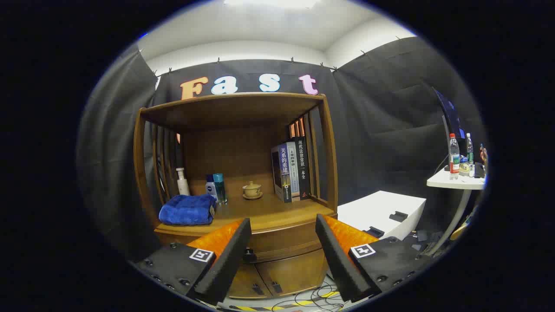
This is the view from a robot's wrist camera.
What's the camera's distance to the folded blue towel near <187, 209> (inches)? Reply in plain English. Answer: The folded blue towel near <187, 209> appears at a camera distance of 13.5 inches.
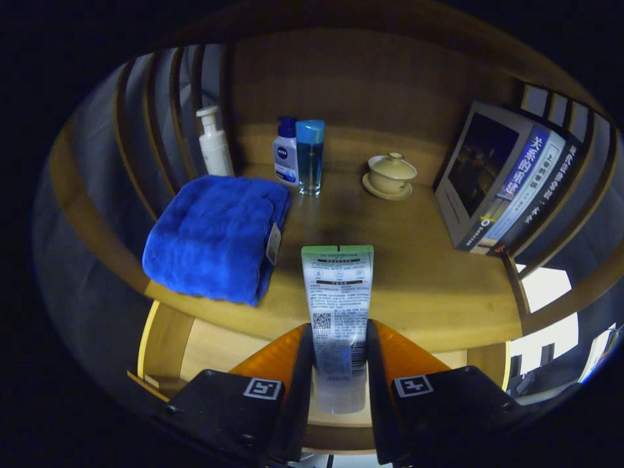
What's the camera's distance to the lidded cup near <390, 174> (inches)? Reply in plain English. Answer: The lidded cup near <390, 174> appears at a camera distance of 12.2 inches.
